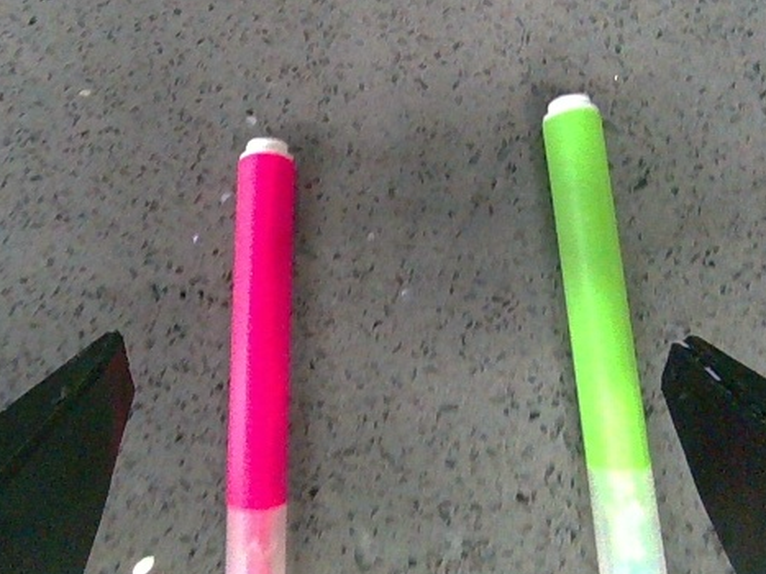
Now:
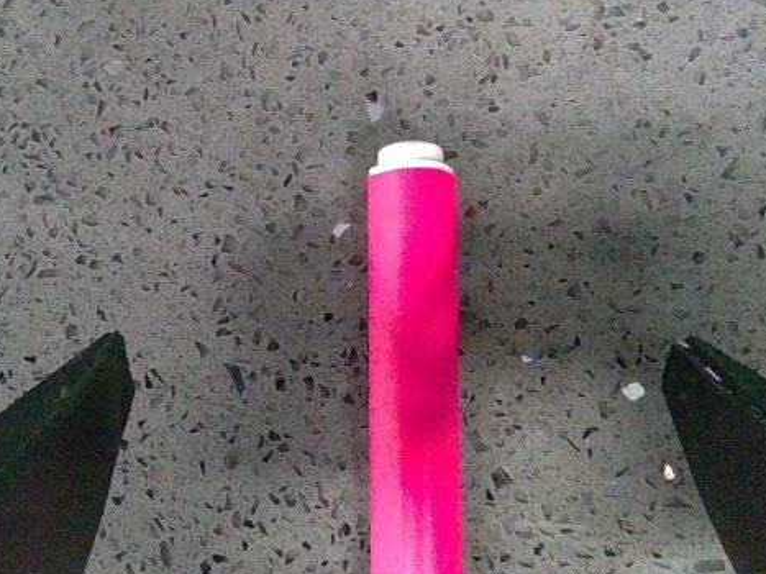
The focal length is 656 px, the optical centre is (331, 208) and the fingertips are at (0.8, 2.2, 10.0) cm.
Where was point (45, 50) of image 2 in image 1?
[41, 82]
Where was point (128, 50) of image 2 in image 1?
[95, 82]
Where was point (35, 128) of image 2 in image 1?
[32, 133]
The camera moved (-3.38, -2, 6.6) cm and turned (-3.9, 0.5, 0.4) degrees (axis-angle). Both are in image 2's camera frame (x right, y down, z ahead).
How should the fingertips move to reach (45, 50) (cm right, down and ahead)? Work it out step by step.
In image 1: (41, 82)
Lens distortion: small, but the parallax is too slight for a reliable depth
Depth by eye ≈ 13.3 cm
Right of the camera = (x - centre x) · depth / focal length = (45 - 331) · 13.3 / 656 = -5.8 cm
Down from the camera = (y - centre y) · depth / focal length = (50 - 208) · 13.3 / 656 = -3.2 cm
From the fingertips = (right, down, depth) - fingertips = (-5.8, -3.2, 13.3) - (0.8, 2.2, 10.0) = (-6.6, -5.4, 3.3) cm
Between the fingers? no
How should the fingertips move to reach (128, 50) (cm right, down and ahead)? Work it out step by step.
In image 1: (95, 82)
Lens distortion: small
Without the rotation = (95, 82) rotated by (3.9, -0.5, -0.4) degrees = (84, 36)
Shift in x = 84 - 128 = -44 px
Pixels from centre = 84 - 331 = -247 px
Depth = (focal length · move right - pixels from centre · move ahead) / shift = (656 · (-3.38) - (-247) · 6.6) / (-44) = (-2217.28 - (-1630.2)) / (-44) = -587.08 / (-44) = 13.3 cm
Right of the camera = (x - centre x) · depth / focal length = (128 - 331) · 13.3 / 656 = -4.1 cm
Down from the camera = (y - centre y) · depth / focal length = (50 - 208) · 13.3 / 656 = -3.2 cm
From the fingertips = (right, down, depth) - fingertips = (-4.1, -3.2, 13.3) - (0.8, 2.2, 10.0) = (-4.9, -5.4, 3.3) cm
Between the fingers? no
